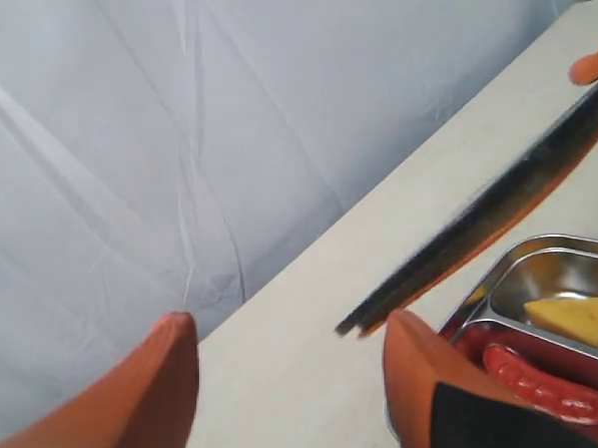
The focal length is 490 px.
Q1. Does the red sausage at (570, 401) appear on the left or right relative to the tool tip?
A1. right

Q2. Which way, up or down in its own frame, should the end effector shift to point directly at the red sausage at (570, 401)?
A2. down

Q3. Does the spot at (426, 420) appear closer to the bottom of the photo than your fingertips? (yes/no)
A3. yes

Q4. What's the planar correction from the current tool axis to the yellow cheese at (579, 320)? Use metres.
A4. right: 0.222 metres, down: 0.133 metres

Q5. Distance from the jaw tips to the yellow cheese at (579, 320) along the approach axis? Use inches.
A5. 8.9 inches

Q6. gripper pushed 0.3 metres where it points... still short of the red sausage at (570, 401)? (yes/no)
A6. no

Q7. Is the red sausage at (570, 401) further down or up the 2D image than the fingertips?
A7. down

